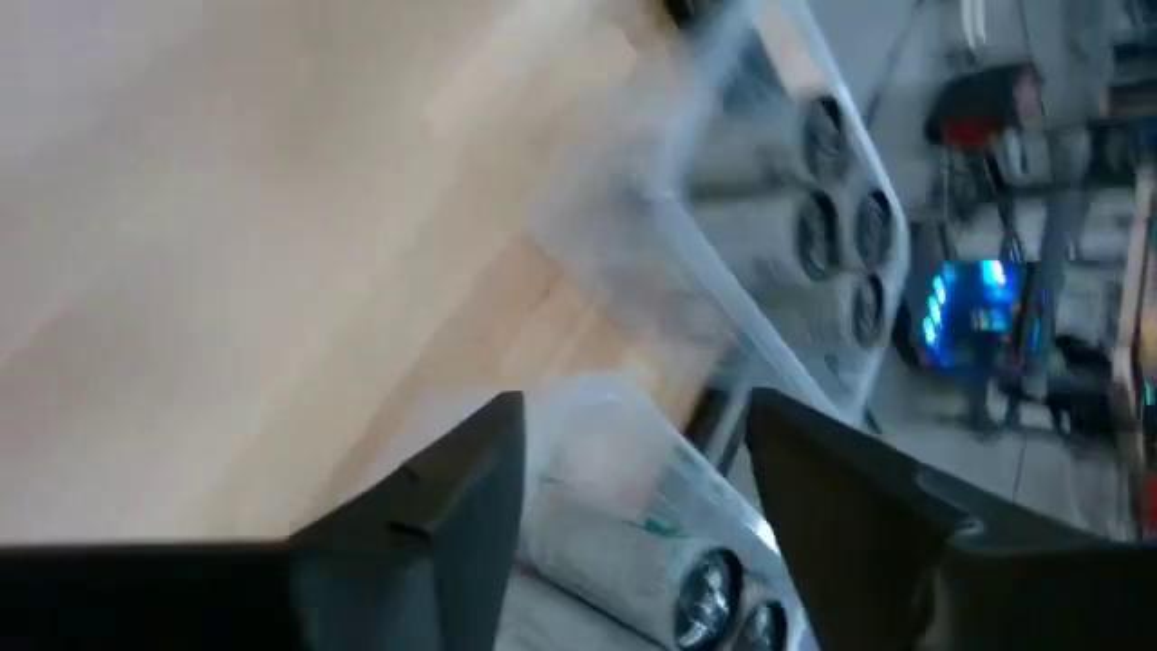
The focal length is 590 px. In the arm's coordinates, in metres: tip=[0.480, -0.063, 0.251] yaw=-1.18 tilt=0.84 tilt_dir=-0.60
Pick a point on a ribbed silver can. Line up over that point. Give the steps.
Ribbed silver can: pixel (648, 572)
Going straight down, the gripper lands at: (250, 380)
Offset right in the picture ~ 0.148 m
Offset up in the picture ~ -0.093 m
Picture right, in the arm's axes = (cos(yaw), sin(yaw)) = (cos(-1.18), sin(-1.18)) = (0.381, -0.925)
Picture up, in the arm's axes = (-sin(yaw), cos(yaw)) = (0.925, 0.381)
Move = offset right * picture right + offset up * picture up = 0.148 * (0.381, -0.925) + (-0.093) * (0.925, 0.381) = (-0.030, -0.172) m
Target = tip + move = (0.480, -0.063) + (-0.030, -0.172) = (0.450, -0.235) m
Distance to move = sqrt((-0.030)**2 + (-0.172)**2) = 0.175 m
Already lined up (within 0.02 m)? 0.175 >= 0.02, so no
